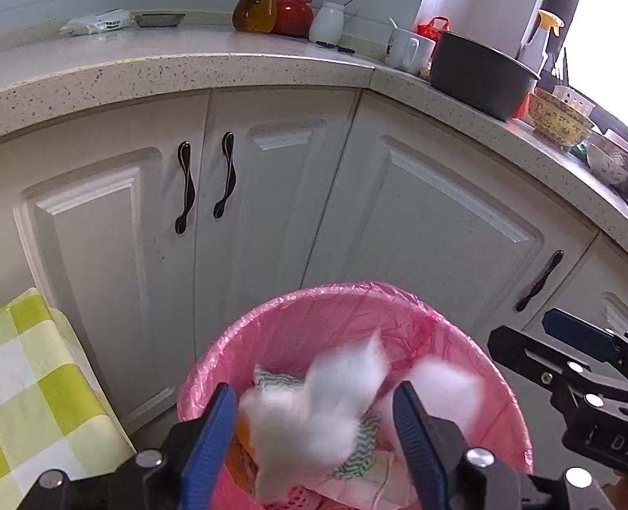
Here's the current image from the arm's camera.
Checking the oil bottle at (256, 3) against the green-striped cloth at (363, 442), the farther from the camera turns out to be the oil bottle.
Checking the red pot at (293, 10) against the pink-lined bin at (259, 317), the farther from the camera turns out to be the red pot.
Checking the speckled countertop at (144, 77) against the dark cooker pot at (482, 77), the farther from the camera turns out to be the dark cooker pot.
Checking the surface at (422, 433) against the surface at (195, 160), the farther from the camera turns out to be the surface at (195, 160).
